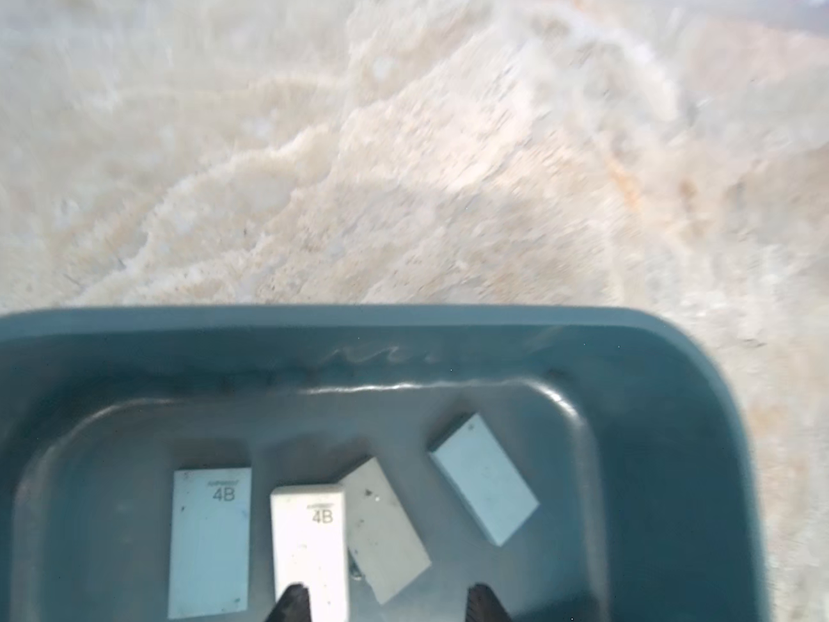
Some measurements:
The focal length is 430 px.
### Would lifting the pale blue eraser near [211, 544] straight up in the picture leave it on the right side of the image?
no

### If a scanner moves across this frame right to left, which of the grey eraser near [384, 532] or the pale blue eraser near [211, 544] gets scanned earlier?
the grey eraser

